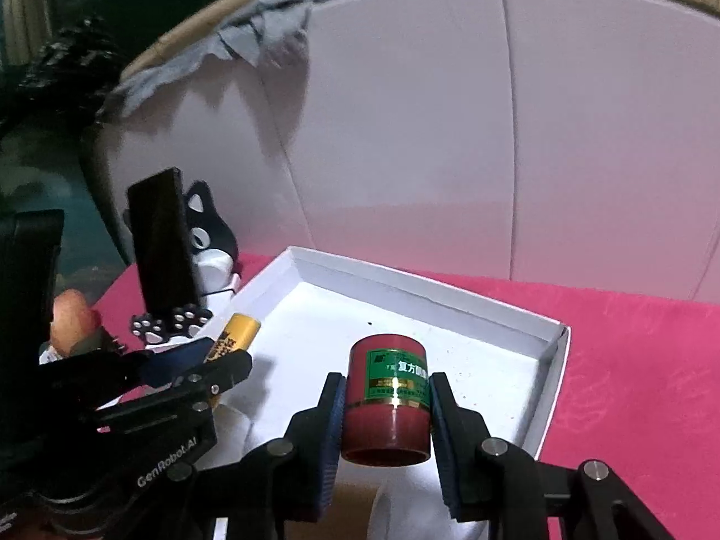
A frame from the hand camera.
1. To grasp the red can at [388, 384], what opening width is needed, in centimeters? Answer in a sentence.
The red can at [388, 384] is approximately 2.7 centimeters in width.
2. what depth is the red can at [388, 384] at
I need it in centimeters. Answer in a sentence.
The camera is separated from the red can at [388, 384] by 10.2 centimeters.
